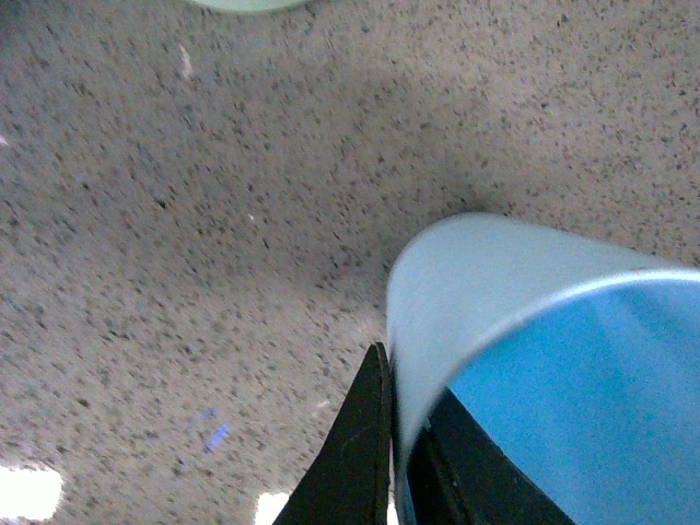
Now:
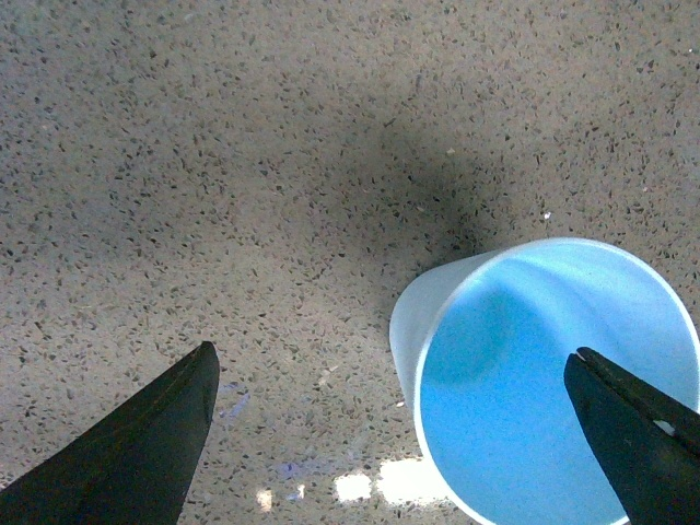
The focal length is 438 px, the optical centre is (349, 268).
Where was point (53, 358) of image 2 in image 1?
[213, 474]
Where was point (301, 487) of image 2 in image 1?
out of view
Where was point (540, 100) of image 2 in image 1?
out of view
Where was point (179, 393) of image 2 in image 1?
on the gripper
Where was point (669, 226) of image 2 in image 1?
out of view
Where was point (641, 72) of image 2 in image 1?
out of view
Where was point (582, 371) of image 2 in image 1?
on the gripper
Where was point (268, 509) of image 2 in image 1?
out of view
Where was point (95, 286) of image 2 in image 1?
[275, 402]
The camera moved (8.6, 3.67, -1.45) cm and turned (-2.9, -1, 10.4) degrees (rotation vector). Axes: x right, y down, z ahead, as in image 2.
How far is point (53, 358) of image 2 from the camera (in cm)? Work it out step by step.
Match in image 1: (213, 474)
Lens distortion: small
With the camera's turn undone = (213, 474) rotated by (2.9, 1, -10.4) degrees = (261, 466)
Parallax in x = 261 − 53 = 208 px
Pixels from centre = 261 − 349 = -88 px
Depth = (focal length × move right − pixels from centre × move ahead) ÷ parallax = (438 × 8.6 − (-88) × (-1.45)) ÷ 208 = (3766.8 − 127.6) ÷ 208 = 3639.2 ÷ 208 = 17.5 cm
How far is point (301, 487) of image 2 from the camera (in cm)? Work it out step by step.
Match in image 1: out of view, so can't triangulate
Estimated depth ≈ 18.5 cm
